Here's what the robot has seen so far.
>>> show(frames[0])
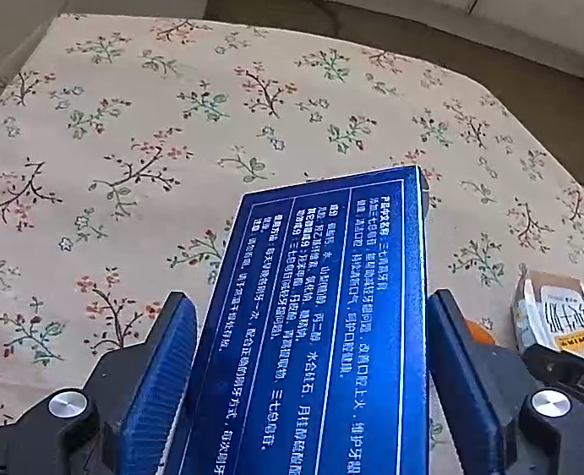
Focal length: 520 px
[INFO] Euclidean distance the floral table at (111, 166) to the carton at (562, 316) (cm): 33
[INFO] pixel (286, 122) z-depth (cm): 40
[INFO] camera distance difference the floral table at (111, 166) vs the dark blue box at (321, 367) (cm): 25
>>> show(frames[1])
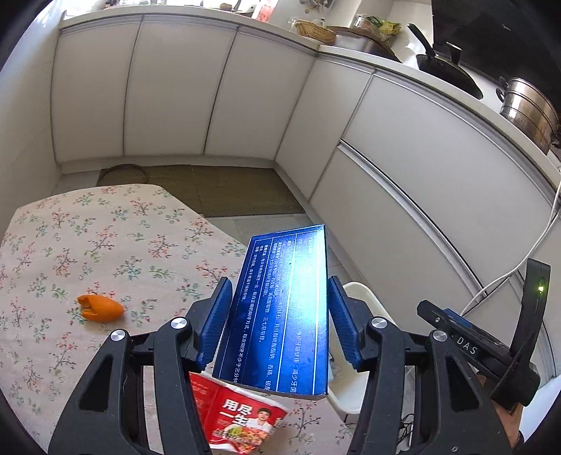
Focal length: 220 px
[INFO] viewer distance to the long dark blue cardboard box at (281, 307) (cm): 10
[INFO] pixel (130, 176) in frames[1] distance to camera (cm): 80
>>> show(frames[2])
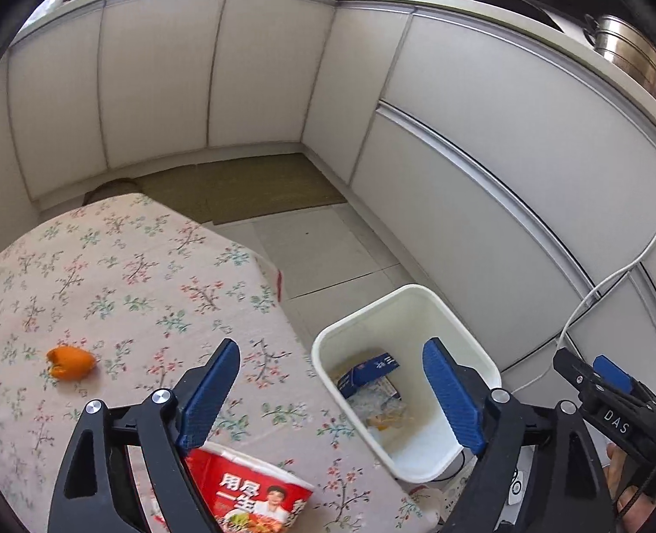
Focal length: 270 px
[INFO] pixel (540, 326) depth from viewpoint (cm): 41
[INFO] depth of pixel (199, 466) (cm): 15
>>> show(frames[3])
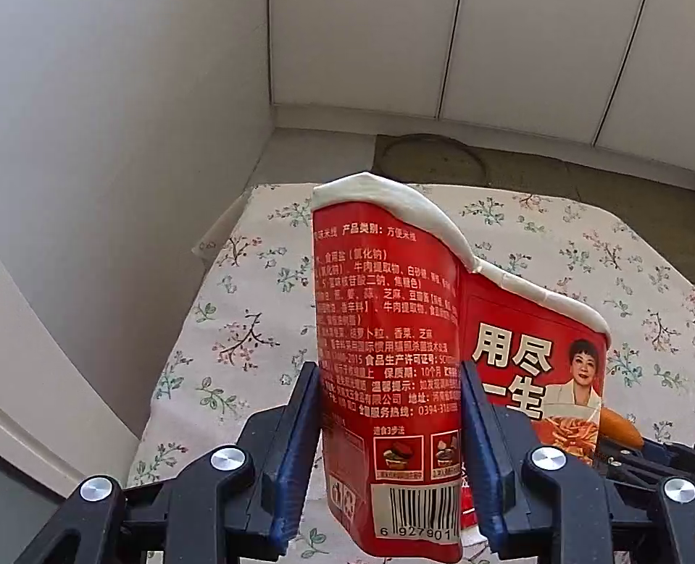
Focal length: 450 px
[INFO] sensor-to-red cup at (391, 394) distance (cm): 10
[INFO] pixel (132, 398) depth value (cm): 53
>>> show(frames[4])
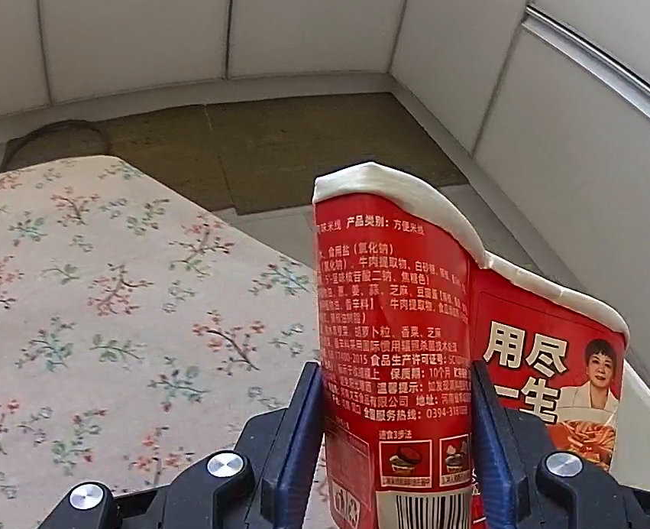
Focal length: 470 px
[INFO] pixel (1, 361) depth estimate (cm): 30
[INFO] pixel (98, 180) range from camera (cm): 44
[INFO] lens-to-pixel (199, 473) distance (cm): 8
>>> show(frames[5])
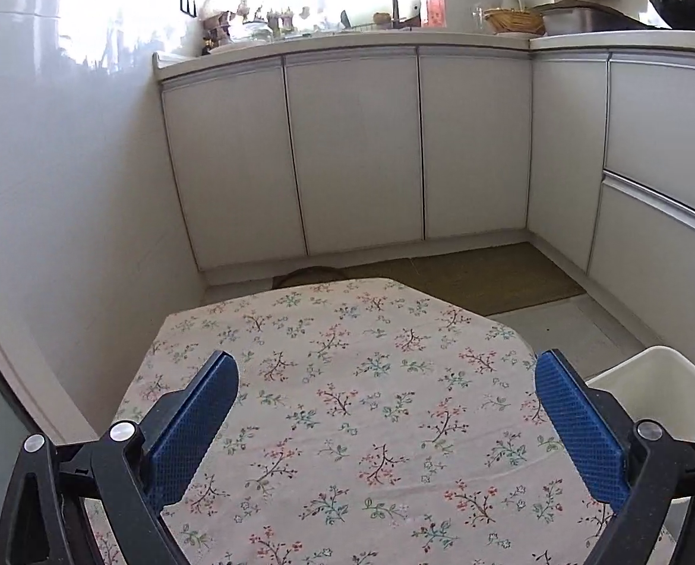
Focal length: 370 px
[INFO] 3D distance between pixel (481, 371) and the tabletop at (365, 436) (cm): 18
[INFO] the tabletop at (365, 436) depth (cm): 40
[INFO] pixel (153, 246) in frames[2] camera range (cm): 32
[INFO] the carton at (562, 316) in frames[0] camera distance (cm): 32
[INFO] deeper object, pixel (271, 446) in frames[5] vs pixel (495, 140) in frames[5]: pixel (495, 140) in frames[5]
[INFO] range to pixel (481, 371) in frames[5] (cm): 46
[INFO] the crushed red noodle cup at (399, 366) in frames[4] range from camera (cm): 9
